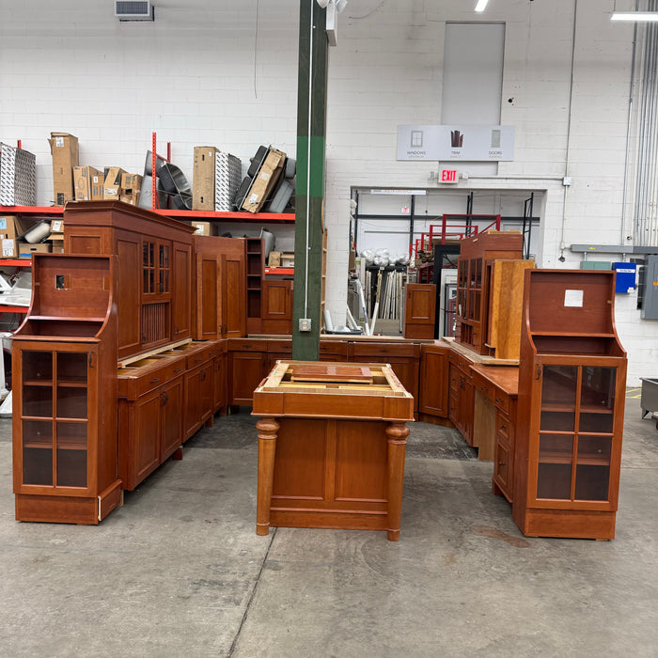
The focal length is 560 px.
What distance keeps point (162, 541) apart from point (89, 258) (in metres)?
1.91

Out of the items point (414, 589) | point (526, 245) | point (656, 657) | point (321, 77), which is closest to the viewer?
point (656, 657)

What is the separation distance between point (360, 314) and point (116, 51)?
6469 millimetres

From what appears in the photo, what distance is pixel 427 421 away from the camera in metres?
6.80

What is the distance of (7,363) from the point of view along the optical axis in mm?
6984

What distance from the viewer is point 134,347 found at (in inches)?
181

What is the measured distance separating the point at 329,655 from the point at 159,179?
7044mm

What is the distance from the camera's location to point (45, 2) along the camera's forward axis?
8406 mm

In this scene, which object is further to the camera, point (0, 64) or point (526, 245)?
point (526, 245)

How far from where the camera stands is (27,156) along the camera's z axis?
8.17 metres

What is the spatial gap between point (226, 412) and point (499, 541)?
4.05 metres

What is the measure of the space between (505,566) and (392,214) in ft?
49.2

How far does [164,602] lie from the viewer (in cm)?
284

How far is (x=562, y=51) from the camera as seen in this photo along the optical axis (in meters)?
8.32

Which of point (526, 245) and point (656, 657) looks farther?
point (526, 245)

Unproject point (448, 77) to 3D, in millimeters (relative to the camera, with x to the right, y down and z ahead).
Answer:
(1809, -3794, 8383)

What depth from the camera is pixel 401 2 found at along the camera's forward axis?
327 inches

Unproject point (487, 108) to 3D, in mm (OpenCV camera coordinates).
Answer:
(2397, -3336, 8406)

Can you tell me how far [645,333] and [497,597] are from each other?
7.04 m

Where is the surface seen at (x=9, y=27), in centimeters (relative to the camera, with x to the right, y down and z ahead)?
(-486, -459, 847)

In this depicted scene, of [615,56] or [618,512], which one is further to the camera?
[615,56]

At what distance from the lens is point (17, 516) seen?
12.2 feet

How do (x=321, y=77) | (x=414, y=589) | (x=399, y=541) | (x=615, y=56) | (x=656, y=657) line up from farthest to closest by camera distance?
(x=615, y=56) → (x=321, y=77) → (x=399, y=541) → (x=414, y=589) → (x=656, y=657)
